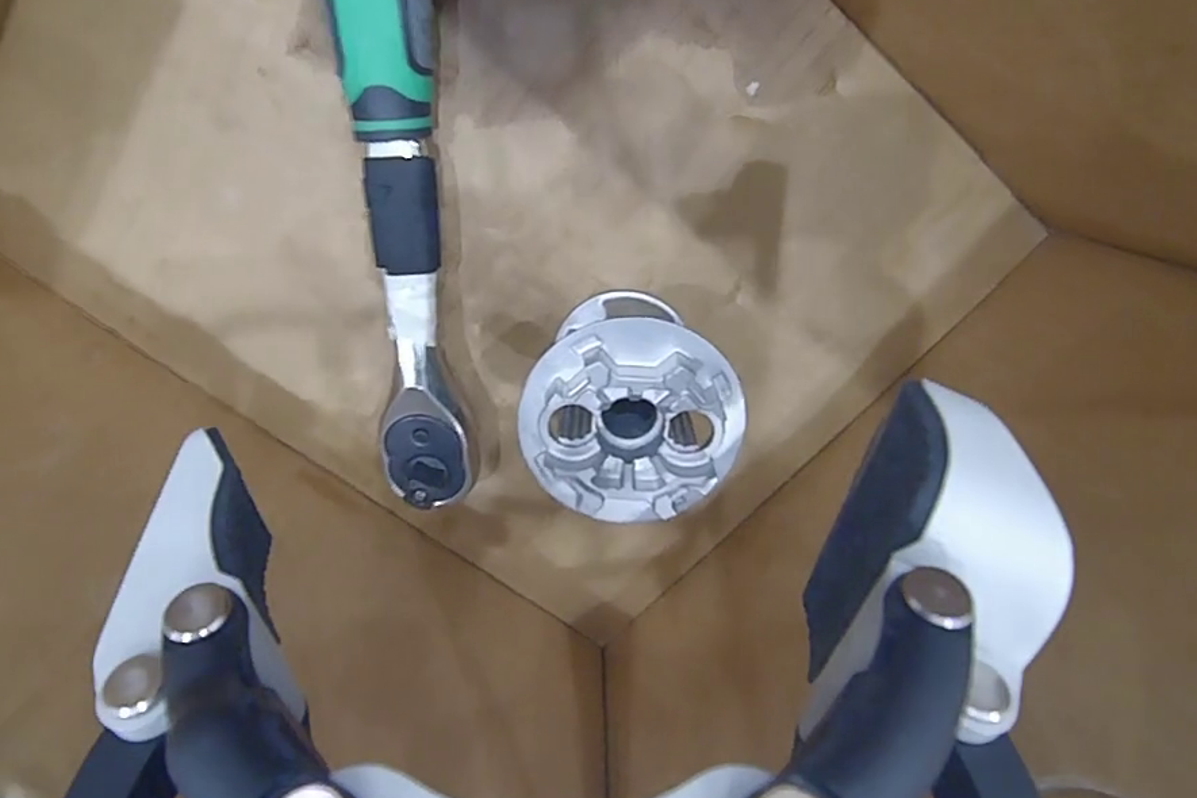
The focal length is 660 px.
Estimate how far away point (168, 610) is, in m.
0.082
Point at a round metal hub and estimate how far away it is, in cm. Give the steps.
Position in the image: (629, 413)
Endpoints: (562, 504), (695, 333)
Size in pixels = sqrt((695 - 562)^2 + (504 - 333)^2) = 217 px
True size ≈ 5.8 cm
Distance = focal length * true size / size in pixels = 660 * 5.8 / 217 = 17.6 cm
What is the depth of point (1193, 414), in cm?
12.8
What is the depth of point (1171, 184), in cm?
12.1
